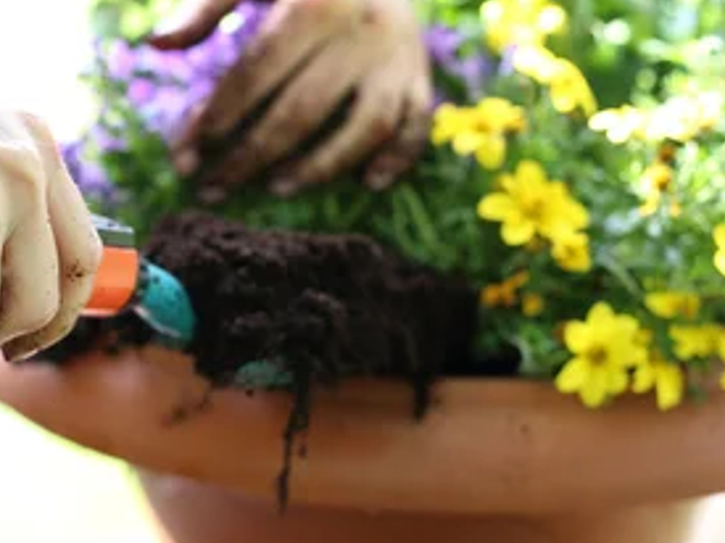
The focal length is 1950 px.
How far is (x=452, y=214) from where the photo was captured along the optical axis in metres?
1.06

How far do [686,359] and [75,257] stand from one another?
38 centimetres

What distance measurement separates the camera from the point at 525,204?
1.02 m

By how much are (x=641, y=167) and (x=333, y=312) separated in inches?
9.5

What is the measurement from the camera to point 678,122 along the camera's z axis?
40.5 inches

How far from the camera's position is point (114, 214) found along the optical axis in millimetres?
1109

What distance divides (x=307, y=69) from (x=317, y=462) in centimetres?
21

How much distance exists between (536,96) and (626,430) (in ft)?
0.86

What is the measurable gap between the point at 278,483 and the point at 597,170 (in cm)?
28

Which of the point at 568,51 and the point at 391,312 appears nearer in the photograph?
the point at 391,312

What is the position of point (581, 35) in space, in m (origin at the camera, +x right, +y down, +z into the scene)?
(0.14, -0.15, 1.28)

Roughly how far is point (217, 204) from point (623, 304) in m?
0.23

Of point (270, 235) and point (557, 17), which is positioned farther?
point (557, 17)

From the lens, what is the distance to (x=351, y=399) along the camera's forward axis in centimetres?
95

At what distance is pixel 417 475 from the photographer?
0.94 meters

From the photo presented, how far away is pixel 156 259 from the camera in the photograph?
0.98 metres

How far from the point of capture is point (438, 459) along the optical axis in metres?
0.94

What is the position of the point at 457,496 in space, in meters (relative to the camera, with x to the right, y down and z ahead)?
(0.05, 0.11, 0.94)

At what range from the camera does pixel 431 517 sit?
98cm

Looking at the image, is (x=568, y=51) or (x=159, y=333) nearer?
(x=159, y=333)

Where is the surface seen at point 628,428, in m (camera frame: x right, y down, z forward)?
(0.13, 0.08, 0.96)
